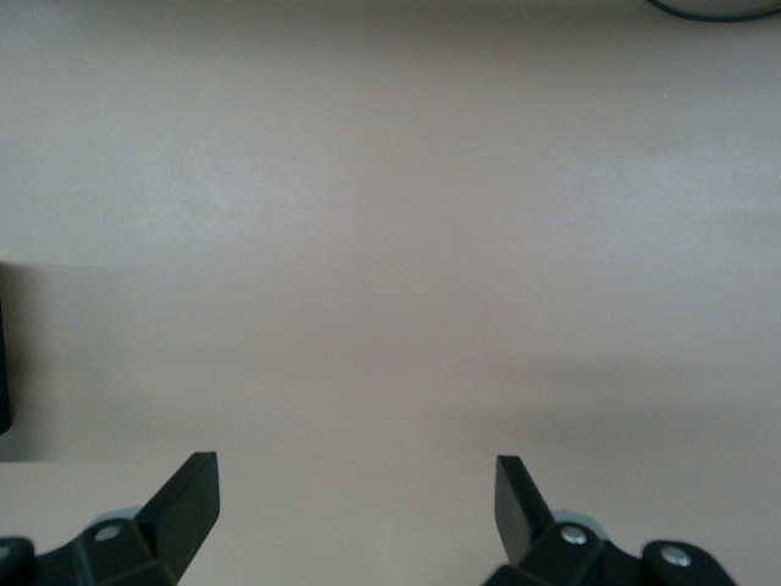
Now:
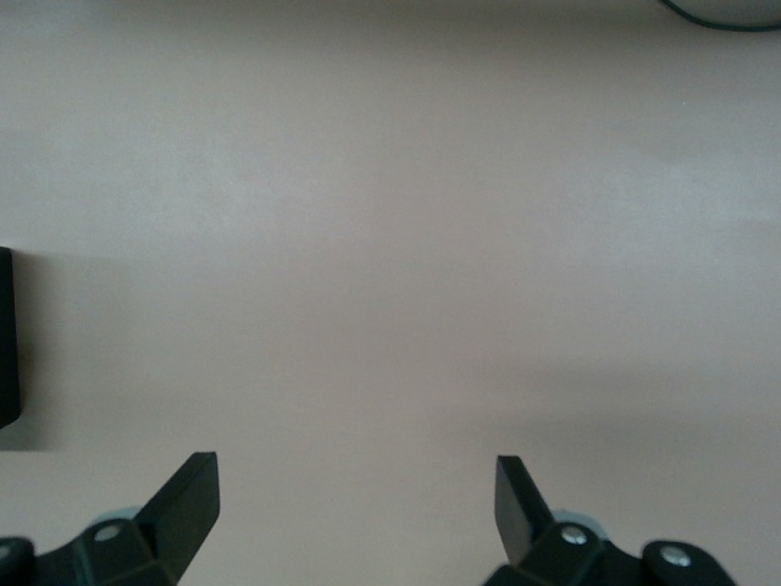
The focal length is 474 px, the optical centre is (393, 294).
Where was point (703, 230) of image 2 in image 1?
[688, 221]
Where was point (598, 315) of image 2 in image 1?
[585, 310]
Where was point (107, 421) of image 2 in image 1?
[98, 430]
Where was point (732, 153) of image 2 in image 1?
[715, 144]
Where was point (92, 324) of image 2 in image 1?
[80, 333]
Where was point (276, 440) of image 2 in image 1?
[267, 443]
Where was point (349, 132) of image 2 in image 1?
[331, 134]
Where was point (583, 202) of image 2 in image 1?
[567, 197]
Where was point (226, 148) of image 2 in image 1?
[208, 153]
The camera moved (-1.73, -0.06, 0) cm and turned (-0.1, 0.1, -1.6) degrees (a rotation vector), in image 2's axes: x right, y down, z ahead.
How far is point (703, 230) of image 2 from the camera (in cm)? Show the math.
Same point in image 1: (688, 221)
Lens distortion: small
With the camera's turn undone = (688, 221) rotated by (0.1, -0.1, 1.6) degrees = (689, 228)
Shift in x = 689 - 703 = -14 px
Pixels from centre = 689 - 393 = 296 px
Depth = (focal length * move right - pixels from centre * move ahead) / shift = (474 * (-1.73) - 296 * 0) / (-14) = (-820.02 - 0) / (-14) = -820.02 / (-14) = 58.6 cm
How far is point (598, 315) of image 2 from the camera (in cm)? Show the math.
Same point in image 1: (585, 310)
Lens distortion: small
With the camera's turn undone = (585, 310) rotated by (0.1, -0.1, 1.6) degrees = (584, 314)
Shift in x = 584 - 598 = -14 px
Pixels from centre = 584 - 393 = 191 px
Depth = (focal length * move right - pixels from centre * move ahead) / shift = (474 * (-1.73) - 191 * 0) / (-14) = (-820.02 - 0) / (-14) = -820.02 / (-14) = 58.6 cm
